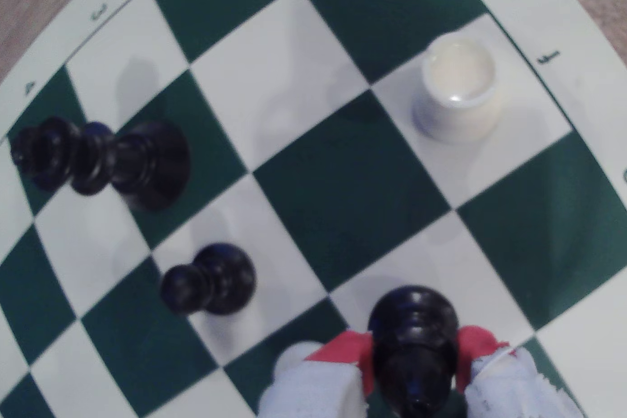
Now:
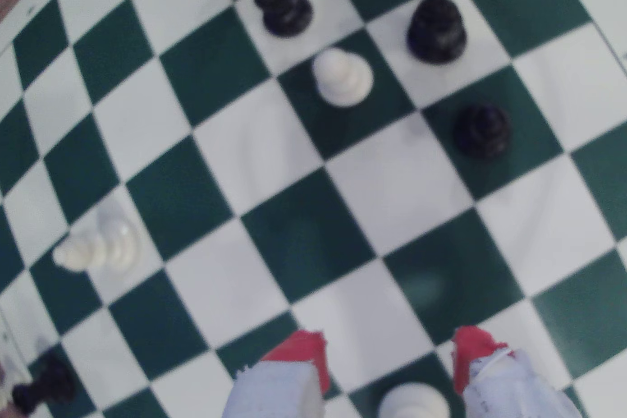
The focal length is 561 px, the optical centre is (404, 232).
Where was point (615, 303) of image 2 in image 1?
out of view
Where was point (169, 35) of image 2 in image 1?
[86, 298]
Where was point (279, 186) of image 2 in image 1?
out of view
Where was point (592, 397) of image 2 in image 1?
out of view
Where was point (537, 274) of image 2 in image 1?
out of view
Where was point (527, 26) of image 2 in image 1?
[558, 282]
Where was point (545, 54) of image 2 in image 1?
[581, 321]
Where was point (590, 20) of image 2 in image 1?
out of view
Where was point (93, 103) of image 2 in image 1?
[29, 365]
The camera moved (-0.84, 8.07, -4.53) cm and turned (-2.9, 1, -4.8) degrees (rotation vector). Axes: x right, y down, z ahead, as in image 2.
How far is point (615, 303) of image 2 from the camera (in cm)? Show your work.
Same point in image 1: out of view, so can't triangulate
Depth by eye ≈ 18.2 cm
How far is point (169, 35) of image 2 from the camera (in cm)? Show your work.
Same point in image 1: (86, 298)
Lens distortion: too large to triangulate
Depth by eye ≈ 18.5 cm
